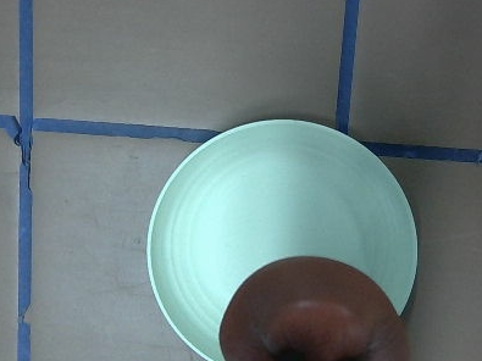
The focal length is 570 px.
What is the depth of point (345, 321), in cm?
16.2
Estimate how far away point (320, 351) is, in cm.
15.7
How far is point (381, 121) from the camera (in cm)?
43.1
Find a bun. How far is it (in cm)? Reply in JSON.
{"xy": [311, 339], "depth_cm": 15.8}
